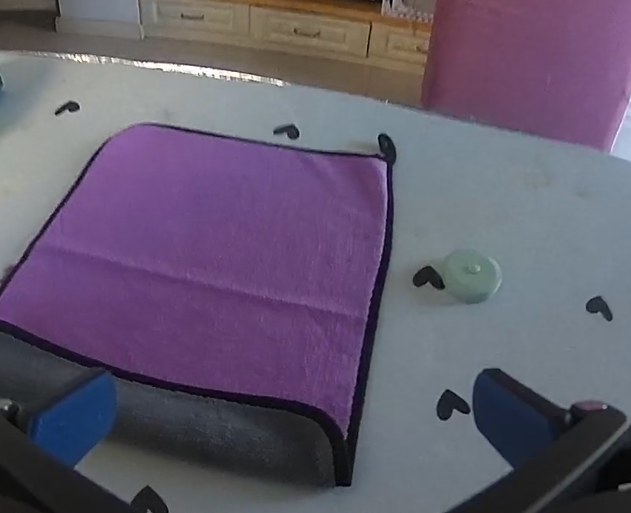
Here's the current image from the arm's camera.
Work out how far the surface at (490, 282) is from the surface at (59, 12).
Answer: It's about 242.0 centimeters.
Work out how far the surface at (601, 58) is from the surface at (512, 40).
Answer: It's about 33.0 centimeters.
Work out how far the surface at (444, 219) is from the surface at (68, 422).
Answer: It's about 42.8 centimeters.
What's the depth of the surface at (512, 40) in this frame?
Answer: It's roughly 162.0 centimeters from the lens.
Work out how far the surface at (490, 282) is from the camera's viewpoint.
Answer: 42.9 centimeters from the camera.
